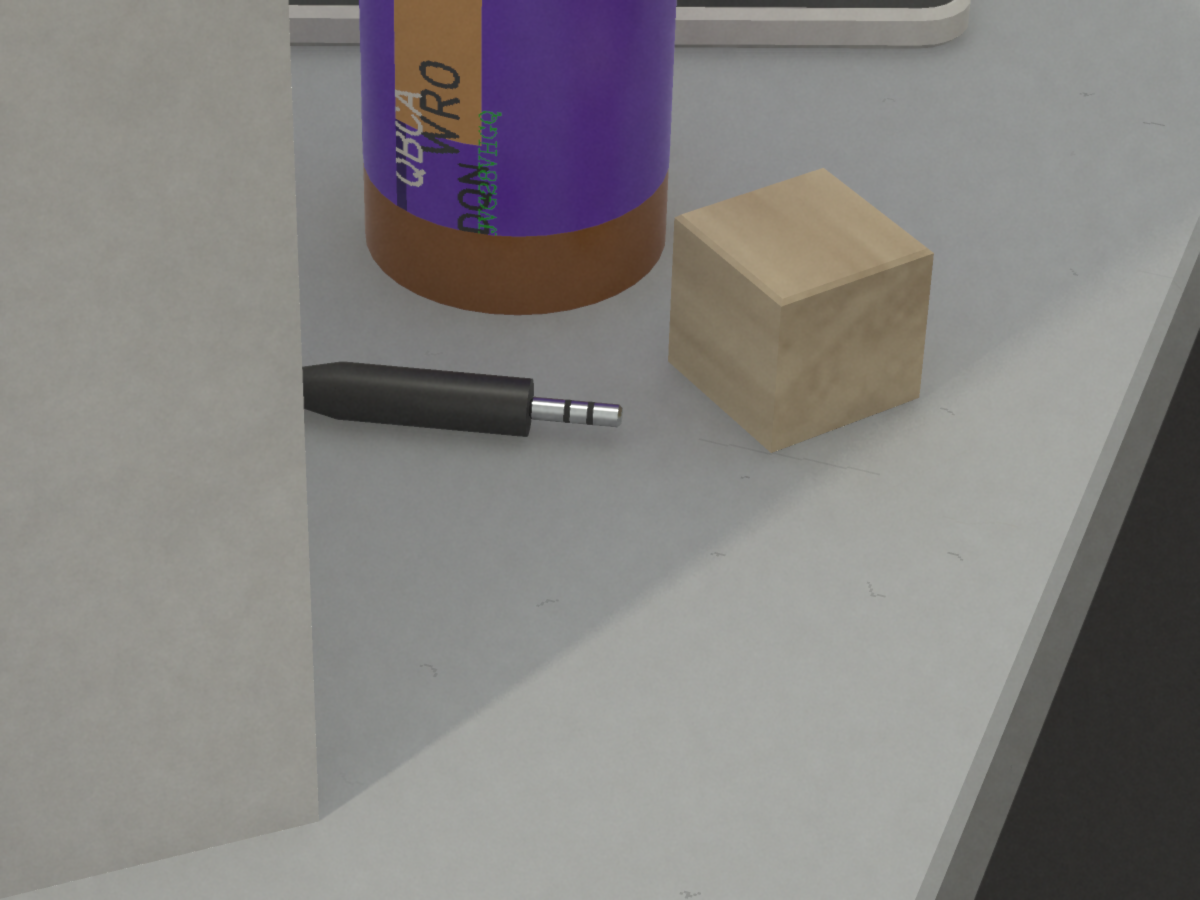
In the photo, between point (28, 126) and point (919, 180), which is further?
point (919, 180)

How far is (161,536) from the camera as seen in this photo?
0.388 m

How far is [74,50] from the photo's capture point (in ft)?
1.136

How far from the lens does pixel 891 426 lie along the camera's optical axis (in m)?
0.498

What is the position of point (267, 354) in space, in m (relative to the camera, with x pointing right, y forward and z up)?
(-0.039, 0.378, 0.011)

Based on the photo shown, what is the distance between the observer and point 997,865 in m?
1.350

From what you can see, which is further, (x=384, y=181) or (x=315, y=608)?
(x=384, y=181)

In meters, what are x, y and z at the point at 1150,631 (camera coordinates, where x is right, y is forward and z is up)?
(0.250, 1.476, -0.082)

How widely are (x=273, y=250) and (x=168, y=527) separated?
0.128 ft

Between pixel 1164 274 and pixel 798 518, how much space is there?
93mm

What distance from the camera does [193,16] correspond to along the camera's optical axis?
0.349m

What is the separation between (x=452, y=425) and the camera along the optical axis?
0.490 metres

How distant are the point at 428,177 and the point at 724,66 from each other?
0.095 meters

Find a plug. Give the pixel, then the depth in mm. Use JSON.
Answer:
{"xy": [441, 399], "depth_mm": 488}

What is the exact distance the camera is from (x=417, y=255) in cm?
51.9

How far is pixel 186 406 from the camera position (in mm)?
378

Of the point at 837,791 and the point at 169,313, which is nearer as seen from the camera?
the point at 169,313
